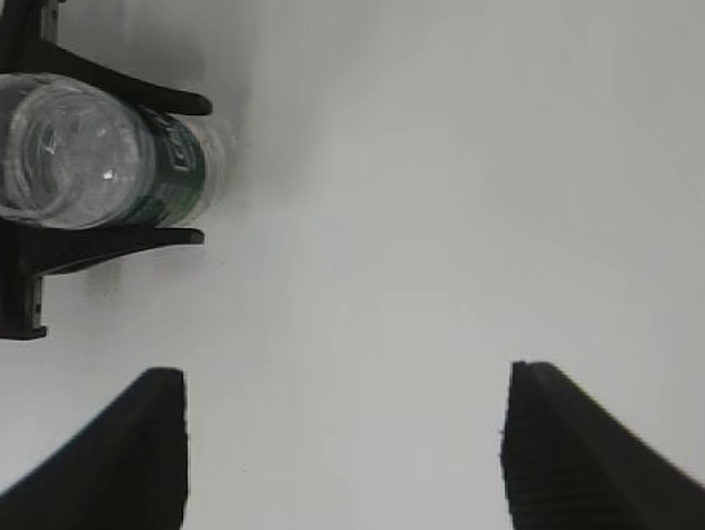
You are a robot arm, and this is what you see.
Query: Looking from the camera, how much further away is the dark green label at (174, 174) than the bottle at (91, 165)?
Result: Roughly 0.043 m
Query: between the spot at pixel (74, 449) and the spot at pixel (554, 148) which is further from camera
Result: The spot at pixel (554, 148)
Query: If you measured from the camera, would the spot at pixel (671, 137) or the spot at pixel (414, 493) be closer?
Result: The spot at pixel (671, 137)
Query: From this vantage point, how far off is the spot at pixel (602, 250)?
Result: Roughly 0.327 m
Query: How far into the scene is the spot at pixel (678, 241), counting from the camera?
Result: Roughly 0.317 m
